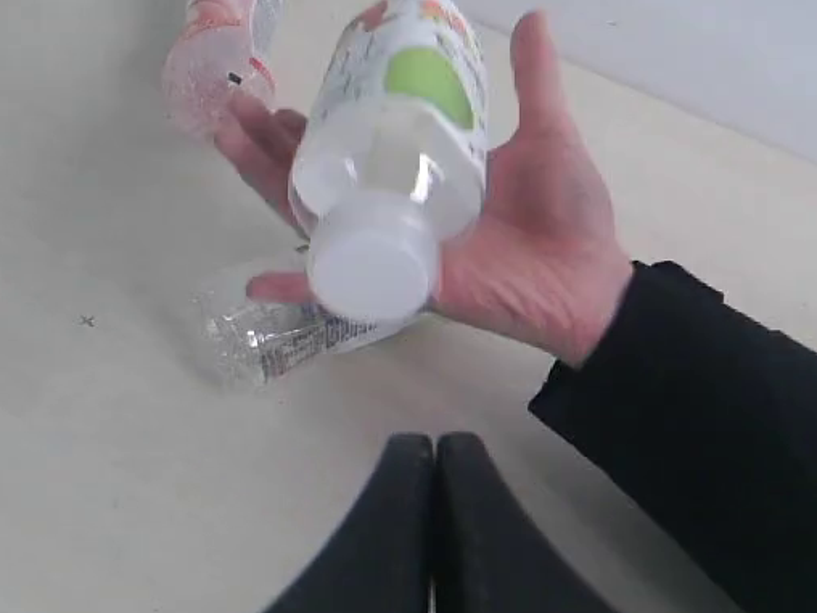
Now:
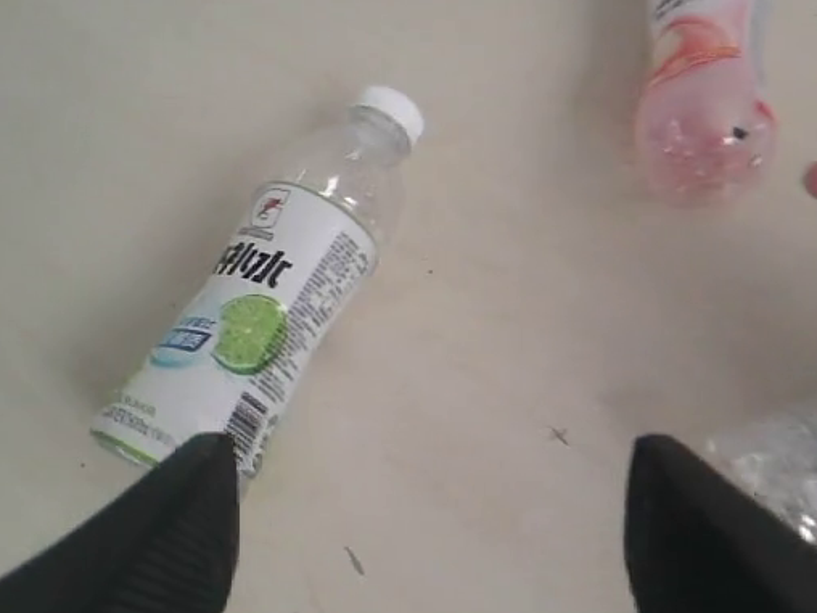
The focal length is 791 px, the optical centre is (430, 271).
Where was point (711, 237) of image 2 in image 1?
[232, 171]
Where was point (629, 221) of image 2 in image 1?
[165, 158]
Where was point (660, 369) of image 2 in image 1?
[180, 266]
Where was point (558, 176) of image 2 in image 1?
[105, 123]
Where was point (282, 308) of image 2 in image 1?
out of view
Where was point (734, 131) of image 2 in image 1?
[230, 76]
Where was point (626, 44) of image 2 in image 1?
[175, 27]
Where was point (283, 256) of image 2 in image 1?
out of view
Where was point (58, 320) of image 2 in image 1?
out of view
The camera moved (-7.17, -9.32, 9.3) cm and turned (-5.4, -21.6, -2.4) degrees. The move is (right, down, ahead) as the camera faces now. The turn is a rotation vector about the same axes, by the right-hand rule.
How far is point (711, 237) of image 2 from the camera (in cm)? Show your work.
In image 1: (232, 171)
Lens distortion: small
With the camera's turn undone = (232, 171) rotated by (5.4, 21.6, 2.4) degrees = (540, 94)
Shift in x = 540 - 711 = -171 px
Pixels from centre = 540 - 430 = 110 px
Depth = (focal length · move right - pixels from centre · move ahead) / shift = (791 · (-7.17) - 110 · 9.3) / (-171) = (-5671.47 - 1023) / (-171) = -6694.47 / (-171) = 39.1 cm
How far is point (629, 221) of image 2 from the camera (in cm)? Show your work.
In image 1: (165, 158)
Lens distortion: small
With the camera's turn undone = (165, 158) rotated by (5.4, 21.6, 2.4) degrees = (477, 83)
Shift in x = 477 - 629 = -152 px
Pixels from centre = 477 - 430 = 47 px
Depth = (focal length · move right - pixels from centre · move ahead) / shift = (791 · (-7.17) - 47 · 9.3) / (-152) = (-5671.47 - 437.1) / (-152) = -6108.57 / (-152) = 40.2 cm
